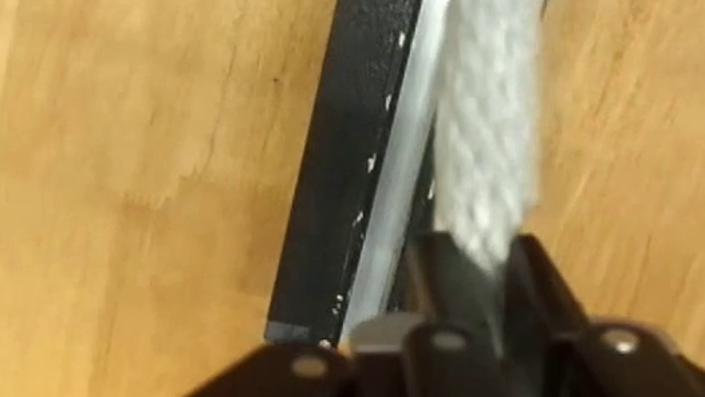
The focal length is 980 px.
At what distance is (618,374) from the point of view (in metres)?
0.122

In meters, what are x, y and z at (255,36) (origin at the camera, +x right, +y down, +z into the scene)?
(-0.038, -0.063, 0.383)

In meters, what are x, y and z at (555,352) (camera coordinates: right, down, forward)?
(0.028, 0.021, 0.137)

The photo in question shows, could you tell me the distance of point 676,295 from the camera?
41.3 cm

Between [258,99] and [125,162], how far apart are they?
60mm

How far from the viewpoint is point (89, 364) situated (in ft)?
1.368

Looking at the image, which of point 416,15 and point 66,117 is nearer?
point 416,15

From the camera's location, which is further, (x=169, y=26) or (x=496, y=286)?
(x=169, y=26)

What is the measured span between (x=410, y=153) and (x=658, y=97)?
0.380ft

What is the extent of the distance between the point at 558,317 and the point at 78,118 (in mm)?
290

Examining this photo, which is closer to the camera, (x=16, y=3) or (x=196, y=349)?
(x=16, y=3)

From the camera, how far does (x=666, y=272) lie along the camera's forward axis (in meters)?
0.410

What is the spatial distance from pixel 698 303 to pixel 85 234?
256mm

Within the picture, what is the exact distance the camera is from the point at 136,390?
1.379 ft

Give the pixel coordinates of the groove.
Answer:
[406, 146]

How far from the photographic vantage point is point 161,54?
384mm

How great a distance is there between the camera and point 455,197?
168 millimetres

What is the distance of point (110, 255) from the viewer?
405mm
